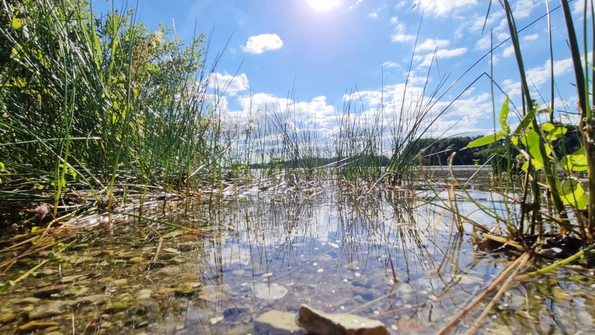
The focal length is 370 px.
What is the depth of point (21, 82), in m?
0.727
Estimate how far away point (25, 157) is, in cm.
73.3
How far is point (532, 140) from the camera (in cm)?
46.7
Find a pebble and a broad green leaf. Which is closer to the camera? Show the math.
Pebble: at (48, 310), depth ≈ 37.5 cm
Broad green leaf: at (486, 139), depth ≈ 50.3 cm
Depths: 37.5 < 50.3
Closer: pebble
